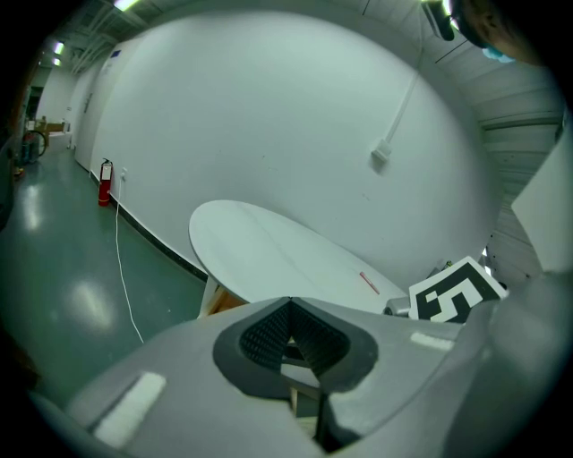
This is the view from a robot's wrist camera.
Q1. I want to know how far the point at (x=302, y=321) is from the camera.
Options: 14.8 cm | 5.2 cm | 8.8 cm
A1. 8.8 cm

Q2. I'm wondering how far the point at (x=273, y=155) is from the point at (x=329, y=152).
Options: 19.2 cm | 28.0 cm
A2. 28.0 cm

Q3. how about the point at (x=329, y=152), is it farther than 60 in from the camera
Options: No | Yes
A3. No

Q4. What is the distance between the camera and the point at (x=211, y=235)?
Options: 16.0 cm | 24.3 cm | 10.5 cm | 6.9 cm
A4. 24.3 cm

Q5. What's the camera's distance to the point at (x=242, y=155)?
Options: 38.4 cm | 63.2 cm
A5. 63.2 cm

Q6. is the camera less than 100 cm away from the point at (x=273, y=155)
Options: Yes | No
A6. Yes

